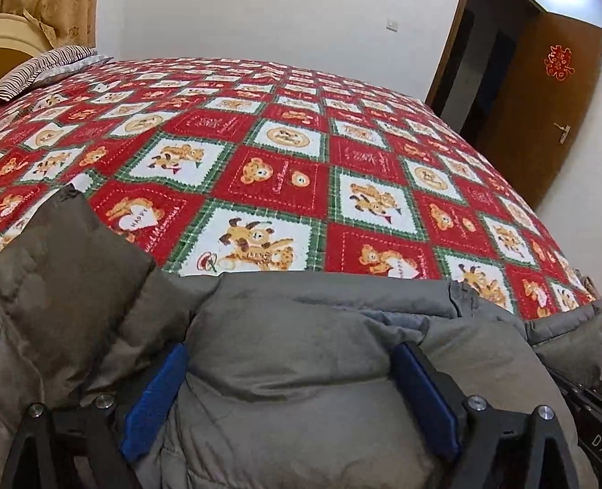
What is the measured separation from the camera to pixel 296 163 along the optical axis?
264mm

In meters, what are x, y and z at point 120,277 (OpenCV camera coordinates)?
(-0.065, 0.011, 0.087)

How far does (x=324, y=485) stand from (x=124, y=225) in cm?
18.0

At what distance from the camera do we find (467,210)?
0.288 metres

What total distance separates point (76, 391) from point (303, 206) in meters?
0.185

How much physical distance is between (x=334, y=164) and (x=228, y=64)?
76.2 cm

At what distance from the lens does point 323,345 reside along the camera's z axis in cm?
10.3

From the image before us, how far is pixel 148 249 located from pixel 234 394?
0.105 m

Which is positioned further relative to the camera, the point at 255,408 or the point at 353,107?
the point at 353,107

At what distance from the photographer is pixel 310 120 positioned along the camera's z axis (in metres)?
0.381

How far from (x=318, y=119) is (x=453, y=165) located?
22.9 cm

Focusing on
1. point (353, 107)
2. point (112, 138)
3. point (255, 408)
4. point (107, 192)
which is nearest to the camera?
point (255, 408)

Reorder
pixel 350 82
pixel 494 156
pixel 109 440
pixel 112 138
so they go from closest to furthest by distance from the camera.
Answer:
pixel 109 440 → pixel 112 138 → pixel 350 82 → pixel 494 156

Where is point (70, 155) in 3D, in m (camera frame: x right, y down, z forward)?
(-0.247, -0.105, 0.217)

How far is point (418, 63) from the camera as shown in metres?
1.589

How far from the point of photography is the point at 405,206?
0.251 meters

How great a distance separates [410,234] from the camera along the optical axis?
21.7 centimetres

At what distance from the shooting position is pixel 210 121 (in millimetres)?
315

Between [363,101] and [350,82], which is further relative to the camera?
[350,82]

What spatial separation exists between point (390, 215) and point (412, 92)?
6.663ft

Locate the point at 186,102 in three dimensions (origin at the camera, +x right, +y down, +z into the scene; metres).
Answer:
(-0.174, -0.225, 0.370)

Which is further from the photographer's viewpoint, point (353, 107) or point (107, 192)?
point (353, 107)

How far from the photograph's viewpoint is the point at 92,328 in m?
0.071
